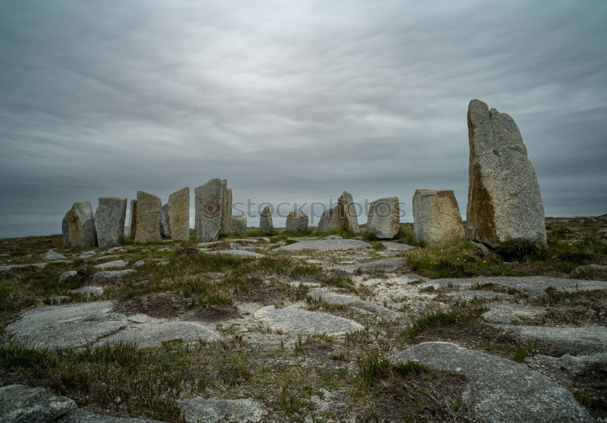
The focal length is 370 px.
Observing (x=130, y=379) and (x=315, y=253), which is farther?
(x=315, y=253)

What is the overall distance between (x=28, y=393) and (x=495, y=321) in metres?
5.77

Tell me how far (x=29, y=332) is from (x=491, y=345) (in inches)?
271

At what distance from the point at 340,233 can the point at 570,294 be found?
1752 centimetres

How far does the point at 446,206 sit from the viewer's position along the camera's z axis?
52.6ft

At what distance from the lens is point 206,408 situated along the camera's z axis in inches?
136

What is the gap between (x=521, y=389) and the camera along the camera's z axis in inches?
137

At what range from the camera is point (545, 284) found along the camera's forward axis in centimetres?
730

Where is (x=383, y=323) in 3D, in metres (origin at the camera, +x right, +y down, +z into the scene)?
(1.32, 1.83, 6.10)

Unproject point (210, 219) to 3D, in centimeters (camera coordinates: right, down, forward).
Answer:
(-537, 49, 2141)

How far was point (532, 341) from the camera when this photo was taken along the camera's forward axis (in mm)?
4668

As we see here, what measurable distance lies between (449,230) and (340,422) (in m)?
14.0

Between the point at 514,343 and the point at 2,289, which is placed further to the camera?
the point at 2,289

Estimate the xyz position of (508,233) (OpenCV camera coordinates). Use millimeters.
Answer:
(5539, 589, 10016)

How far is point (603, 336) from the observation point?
14.9 ft

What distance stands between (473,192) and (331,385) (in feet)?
30.1

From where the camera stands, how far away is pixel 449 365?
4.03 meters

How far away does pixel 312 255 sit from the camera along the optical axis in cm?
1445

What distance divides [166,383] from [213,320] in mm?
2611

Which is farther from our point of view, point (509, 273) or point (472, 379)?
point (509, 273)

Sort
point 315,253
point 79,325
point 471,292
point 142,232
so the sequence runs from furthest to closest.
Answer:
point 142,232, point 315,253, point 471,292, point 79,325

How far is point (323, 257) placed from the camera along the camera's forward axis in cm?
1393

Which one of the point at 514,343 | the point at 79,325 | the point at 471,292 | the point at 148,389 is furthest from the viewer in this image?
the point at 471,292
